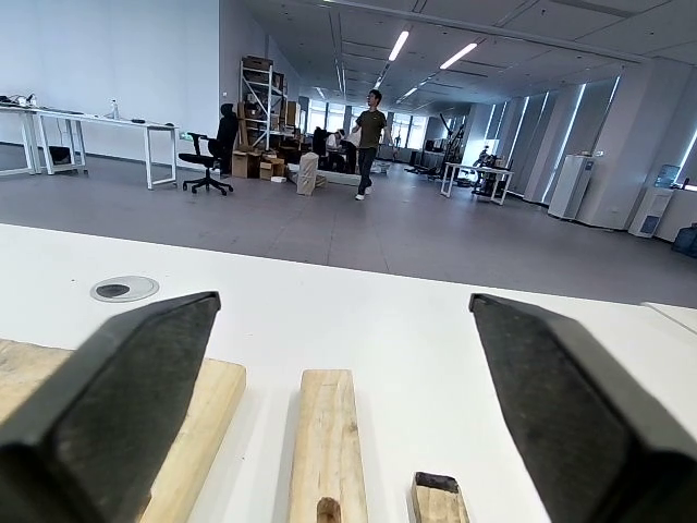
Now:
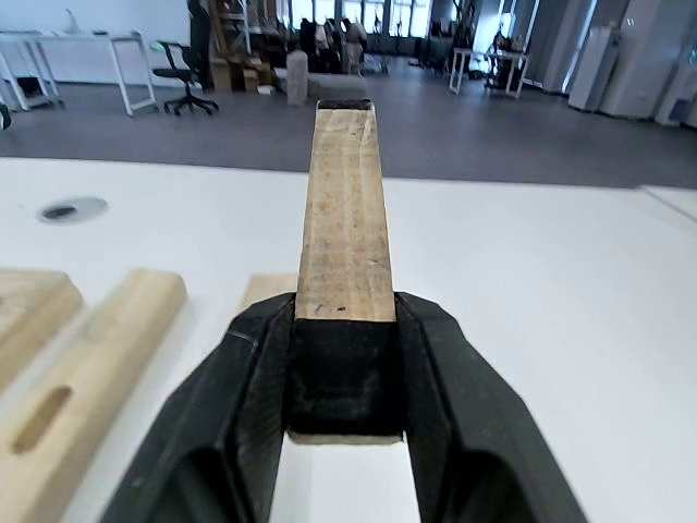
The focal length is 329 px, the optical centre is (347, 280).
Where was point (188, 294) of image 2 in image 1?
[246, 385]
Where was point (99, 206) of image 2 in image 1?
[150, 286]
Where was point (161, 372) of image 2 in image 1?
[227, 473]
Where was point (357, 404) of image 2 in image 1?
out of view
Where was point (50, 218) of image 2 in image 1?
[105, 296]
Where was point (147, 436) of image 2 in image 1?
on the gripper
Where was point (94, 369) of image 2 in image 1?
[175, 469]
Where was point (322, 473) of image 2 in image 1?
out of view
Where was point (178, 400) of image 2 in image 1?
on the gripper
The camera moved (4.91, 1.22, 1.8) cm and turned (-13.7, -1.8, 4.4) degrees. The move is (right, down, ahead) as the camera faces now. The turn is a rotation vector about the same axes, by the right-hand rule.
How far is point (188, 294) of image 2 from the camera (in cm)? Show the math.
Same point in image 1: (246, 385)
Lens distortion: small
Without the rotation = (246, 385) rotated by (13.7, 1.8, -4.4) degrees = (267, 309)
Disparity in x = 267 − 188 = 79 px
Pixels from centre = 267 − 347 = -80 px
Depth = (focal length × move right − pixels from centre × move ahead) ÷ disparity = (329 × 4.91 − (-80) × 1.8) ÷ 79 = (1615.39 − (-144)) ÷ 79 = 1759.39 ÷ 79 = 22.3 cm
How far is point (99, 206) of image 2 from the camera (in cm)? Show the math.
Same point in image 1: (150, 286)
Lens distortion: small
Without the rotation = (150, 286) rotated by (13.7, 1.8, -4.4) degrees = (158, 222)
Disparity in x = 158 − 99 = 59 px
Pixels from centre = 158 − 347 = -189 px
Depth = (focal length × move right − pixels from centre × move ahead) ÷ disparity = (329 × 4.91 − (-189) × 1.8) ÷ 59 = (1615.39 − (-340.2)) ÷ 59 = 1955.59 ÷ 59 = 33.1 cm
